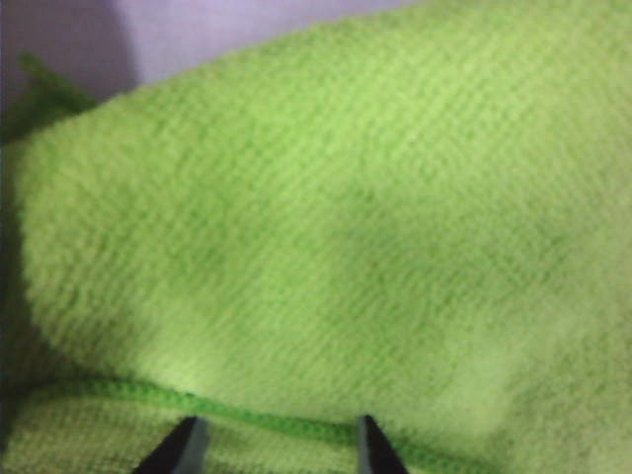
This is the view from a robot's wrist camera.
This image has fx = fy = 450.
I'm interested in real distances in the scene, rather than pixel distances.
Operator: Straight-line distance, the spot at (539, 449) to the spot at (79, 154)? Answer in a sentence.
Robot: The distance of the spot at (539, 449) from the spot at (79, 154) is about 117 millimetres.
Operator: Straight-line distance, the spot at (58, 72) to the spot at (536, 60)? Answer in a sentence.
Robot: The distance of the spot at (58, 72) from the spot at (536, 60) is about 90 millimetres.
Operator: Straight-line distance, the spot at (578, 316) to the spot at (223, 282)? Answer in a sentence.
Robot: The distance of the spot at (578, 316) from the spot at (223, 282) is about 75 millimetres.
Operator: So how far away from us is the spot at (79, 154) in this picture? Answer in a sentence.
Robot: Along the camera's viewing axis, the spot at (79, 154) is 77 millimetres out.
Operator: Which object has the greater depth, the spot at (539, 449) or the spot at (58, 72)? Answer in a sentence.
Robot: In this photo, of the spot at (539, 449) and the spot at (58, 72), the more distant one is the spot at (539, 449).
